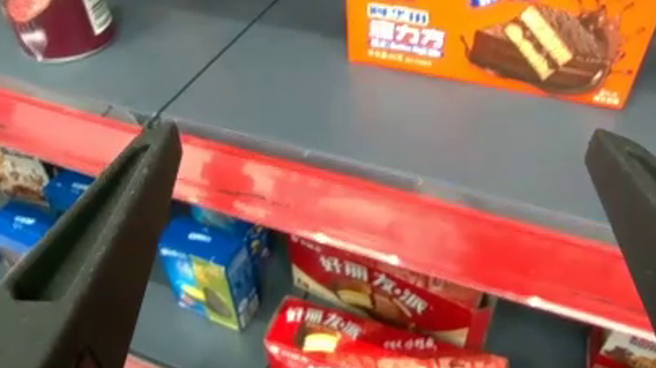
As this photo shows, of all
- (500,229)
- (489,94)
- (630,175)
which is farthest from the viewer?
(489,94)

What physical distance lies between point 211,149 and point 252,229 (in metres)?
0.333

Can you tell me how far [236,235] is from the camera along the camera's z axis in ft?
2.004

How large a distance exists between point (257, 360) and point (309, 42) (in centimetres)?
41.6

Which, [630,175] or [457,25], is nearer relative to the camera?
[630,175]

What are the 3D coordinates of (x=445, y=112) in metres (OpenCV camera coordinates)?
(0.072, -0.044, 0.320)

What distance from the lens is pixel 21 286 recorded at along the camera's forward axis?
0.267ft

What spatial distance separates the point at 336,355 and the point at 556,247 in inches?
12.46

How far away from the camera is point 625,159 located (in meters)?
0.105

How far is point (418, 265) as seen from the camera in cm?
28.0

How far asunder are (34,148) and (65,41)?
0.246 ft

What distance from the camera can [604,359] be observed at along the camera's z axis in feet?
1.915

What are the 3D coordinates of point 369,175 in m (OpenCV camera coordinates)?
(0.023, -0.005, 0.290)

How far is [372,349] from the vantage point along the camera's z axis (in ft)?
1.721

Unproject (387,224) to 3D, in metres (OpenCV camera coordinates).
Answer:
(0.032, 0.021, 0.282)

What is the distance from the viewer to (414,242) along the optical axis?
0.278m

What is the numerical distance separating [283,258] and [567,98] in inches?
18.70

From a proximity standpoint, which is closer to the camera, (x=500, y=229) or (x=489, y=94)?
(x=500, y=229)

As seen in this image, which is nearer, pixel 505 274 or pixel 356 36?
pixel 505 274

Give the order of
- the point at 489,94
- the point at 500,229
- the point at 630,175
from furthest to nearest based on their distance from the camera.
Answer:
the point at 489,94 > the point at 500,229 > the point at 630,175

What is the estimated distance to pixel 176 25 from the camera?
40.4 centimetres

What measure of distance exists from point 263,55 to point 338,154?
0.115 m

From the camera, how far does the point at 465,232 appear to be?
26.8 centimetres
